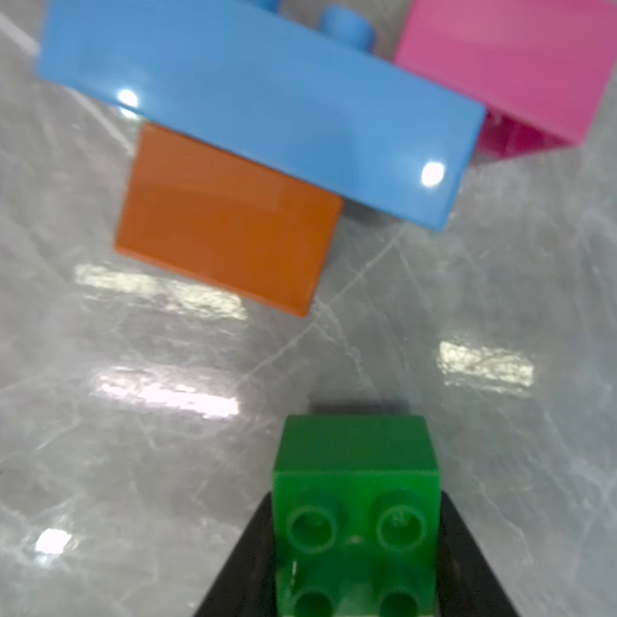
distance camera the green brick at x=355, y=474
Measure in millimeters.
The green brick at x=355, y=474 sits about 75 millimeters away.
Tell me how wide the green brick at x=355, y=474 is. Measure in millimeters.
The green brick at x=355, y=474: about 31 millimeters.
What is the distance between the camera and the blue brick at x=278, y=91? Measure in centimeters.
I'd estimate 6.0 centimeters.
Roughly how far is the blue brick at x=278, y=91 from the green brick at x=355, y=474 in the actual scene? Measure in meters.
Straight line: 0.062 meters.
